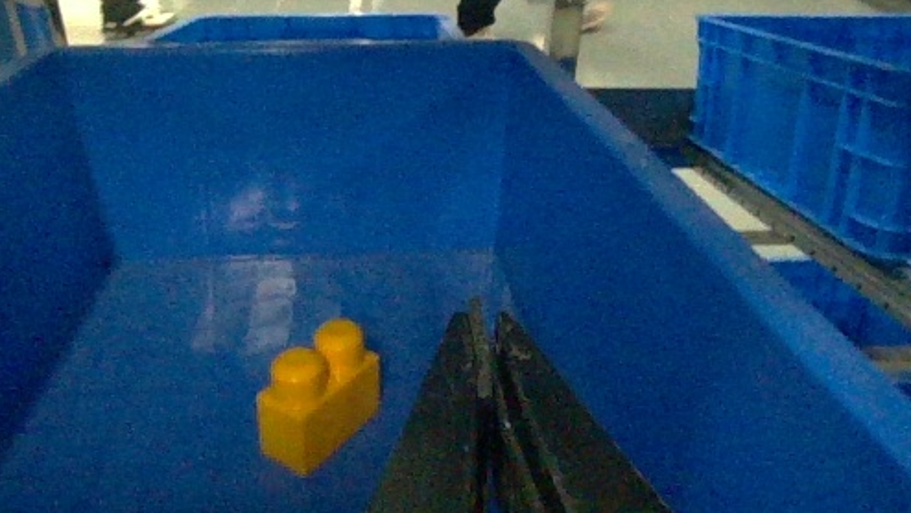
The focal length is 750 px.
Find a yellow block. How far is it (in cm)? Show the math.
Pixel: (319, 393)
Endpoints: (261, 446), (368, 347)
Apparent size = √((368 − 261)² + (446 − 347)²) = 146 px
Actual size ≈ 7.4 cm
Distance from the camera = focal length × actual size ÷ apparent size = 750 × 7.4 ÷ 146 = 38.0 cm
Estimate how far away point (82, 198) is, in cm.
52.8
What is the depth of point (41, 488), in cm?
37.4
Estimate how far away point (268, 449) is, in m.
0.39
